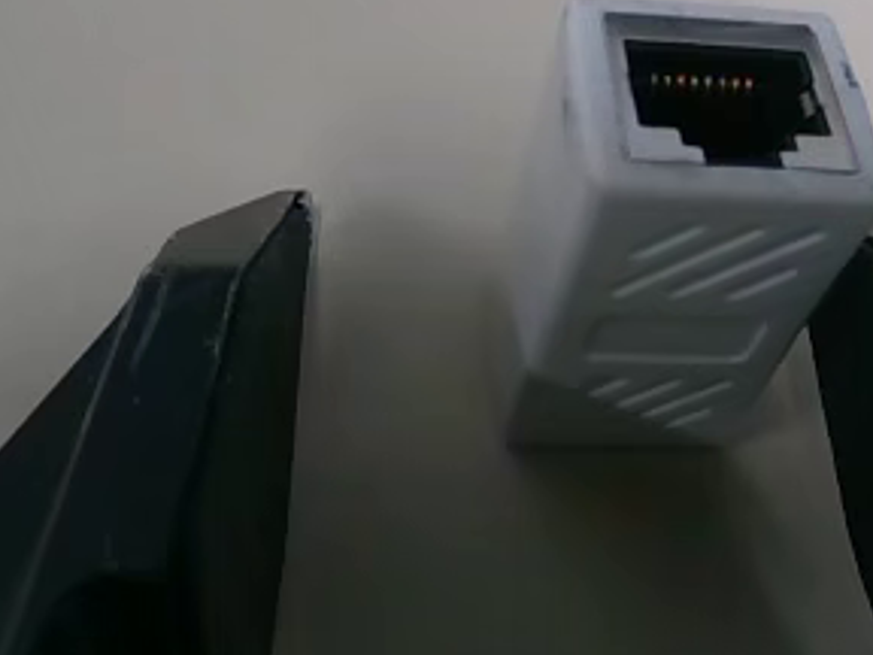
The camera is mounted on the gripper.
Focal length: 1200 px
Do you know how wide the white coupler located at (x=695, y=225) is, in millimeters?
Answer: My estimate is 24mm.
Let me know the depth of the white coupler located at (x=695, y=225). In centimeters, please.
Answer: Depth: 8.2cm.
